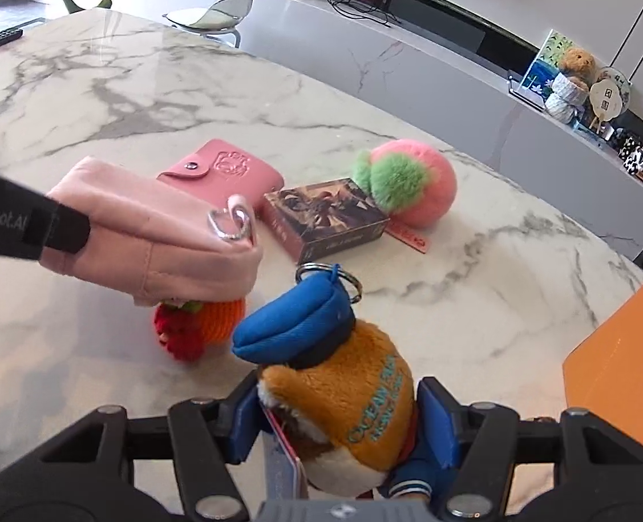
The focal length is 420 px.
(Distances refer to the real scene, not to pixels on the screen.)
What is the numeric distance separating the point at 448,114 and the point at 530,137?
310 mm

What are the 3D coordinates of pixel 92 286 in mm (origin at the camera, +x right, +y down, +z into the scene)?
(-147, 14, 246)

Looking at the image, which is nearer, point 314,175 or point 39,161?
point 39,161

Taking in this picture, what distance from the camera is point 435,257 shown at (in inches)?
14.34

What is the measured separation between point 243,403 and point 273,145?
1.134 feet

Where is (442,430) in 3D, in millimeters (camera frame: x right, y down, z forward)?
(30, 42, 99)

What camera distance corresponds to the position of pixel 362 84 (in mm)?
1497

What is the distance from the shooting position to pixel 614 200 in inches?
52.41

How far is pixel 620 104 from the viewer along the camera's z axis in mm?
1273

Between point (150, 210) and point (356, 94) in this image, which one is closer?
point (150, 210)

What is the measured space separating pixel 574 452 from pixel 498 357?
256 mm

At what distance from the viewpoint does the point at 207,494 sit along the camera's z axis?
6.0 cm

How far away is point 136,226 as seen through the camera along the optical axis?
0.593ft

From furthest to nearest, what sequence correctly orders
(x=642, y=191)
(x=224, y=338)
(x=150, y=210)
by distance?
1. (x=642, y=191)
2. (x=224, y=338)
3. (x=150, y=210)

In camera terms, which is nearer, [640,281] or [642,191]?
[640,281]

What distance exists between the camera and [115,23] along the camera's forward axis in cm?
57.1

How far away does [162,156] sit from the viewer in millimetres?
355

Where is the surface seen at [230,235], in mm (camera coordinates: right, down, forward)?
(-46, -13, 214)

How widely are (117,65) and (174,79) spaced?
8.5 centimetres

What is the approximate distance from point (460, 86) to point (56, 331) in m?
1.462

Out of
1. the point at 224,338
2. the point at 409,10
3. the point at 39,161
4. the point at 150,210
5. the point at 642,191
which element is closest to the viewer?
the point at 150,210

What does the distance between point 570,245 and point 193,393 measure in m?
0.464

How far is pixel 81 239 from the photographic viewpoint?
162 mm
